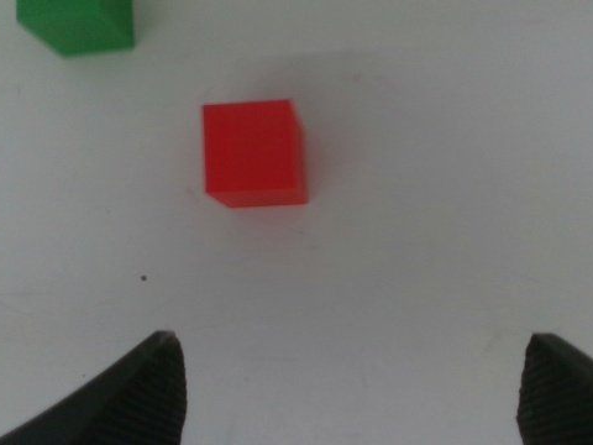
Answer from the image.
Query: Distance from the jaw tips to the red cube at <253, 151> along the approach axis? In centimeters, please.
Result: Something like 17.9 centimeters.
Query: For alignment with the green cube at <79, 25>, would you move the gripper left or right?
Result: Left, judging by the image.
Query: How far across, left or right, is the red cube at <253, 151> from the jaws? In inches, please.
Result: 1.7 inches left or so.
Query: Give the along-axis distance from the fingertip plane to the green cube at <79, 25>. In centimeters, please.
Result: Around 25.0 centimeters forward.
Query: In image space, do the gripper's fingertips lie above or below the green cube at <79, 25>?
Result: In the image, the gripper's fingertips are below the green cube at <79, 25>.
